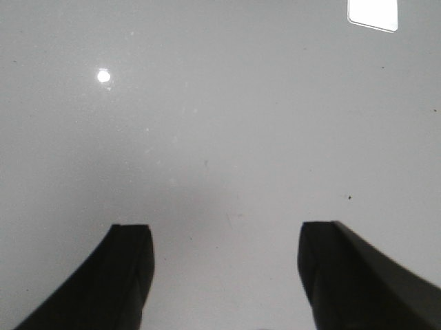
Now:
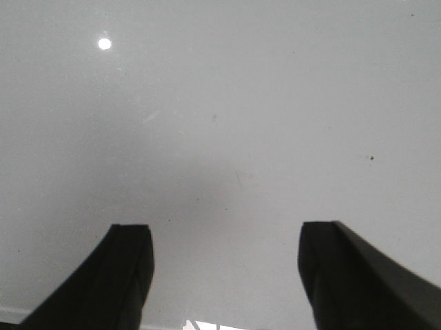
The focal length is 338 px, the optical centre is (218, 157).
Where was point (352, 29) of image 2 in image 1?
[328, 81]
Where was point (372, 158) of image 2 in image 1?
[349, 197]
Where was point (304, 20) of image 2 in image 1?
[285, 73]
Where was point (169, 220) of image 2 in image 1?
[165, 258]
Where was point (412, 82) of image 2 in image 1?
[384, 127]
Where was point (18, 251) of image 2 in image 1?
[27, 290]
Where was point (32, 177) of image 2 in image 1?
[41, 221]
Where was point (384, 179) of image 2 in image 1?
[361, 216]
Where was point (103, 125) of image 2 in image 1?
[106, 172]
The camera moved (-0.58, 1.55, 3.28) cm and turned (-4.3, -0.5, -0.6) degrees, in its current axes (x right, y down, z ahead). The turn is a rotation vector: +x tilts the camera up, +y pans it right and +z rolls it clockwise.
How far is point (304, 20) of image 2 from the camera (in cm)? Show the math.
Same point in image 1: (285, 73)
Lens distortion: small
Without the rotation = (285, 73) rotated by (4.3, 0.5, 0.6) degrees = (291, 46)
Shift in y = 46 - 20 = 26 px
Pixels from centre = 46 - 157 = -111 px
Depth = (focal length * move down - pixels from centre * move ahead) / shift = (338 * 1.55 - (-111) * 3.28) / 26 = (523.9 - (-364.08)) / 26 = 887.98 / 26 = 34.2 cm
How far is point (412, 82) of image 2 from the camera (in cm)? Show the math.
Same point in image 1: (384, 127)
Lens distortion: small
Without the rotation = (384, 127) rotated by (4.3, 0.5, 0.6) degrees = (390, 103)
Shift in x = 390 - 412 = -22 px
Pixels from centre = 390 - 218 = 172 px
Depth = (focal length * move right - pixels from centre * move ahead) / shift = (338 * (-0.58) - 172 * 3.28) / (-22) = (-196.04 - 564.16) / (-22) = -760.2 / (-22) = 34.6 cm
